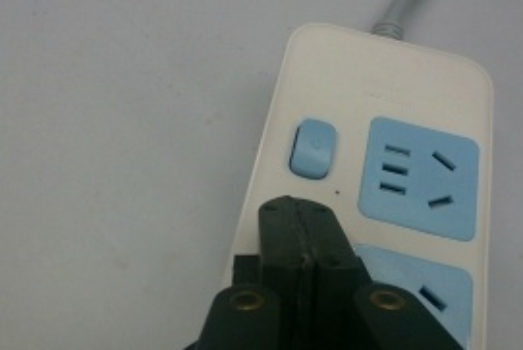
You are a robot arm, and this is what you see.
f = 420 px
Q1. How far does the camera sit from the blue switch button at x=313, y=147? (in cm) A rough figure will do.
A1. 12 centimetres

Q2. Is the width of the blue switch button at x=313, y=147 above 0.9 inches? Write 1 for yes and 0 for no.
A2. 0

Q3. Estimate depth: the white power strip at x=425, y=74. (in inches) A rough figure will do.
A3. 5 inches

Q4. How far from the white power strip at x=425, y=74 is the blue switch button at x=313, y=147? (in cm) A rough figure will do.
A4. 5 centimetres

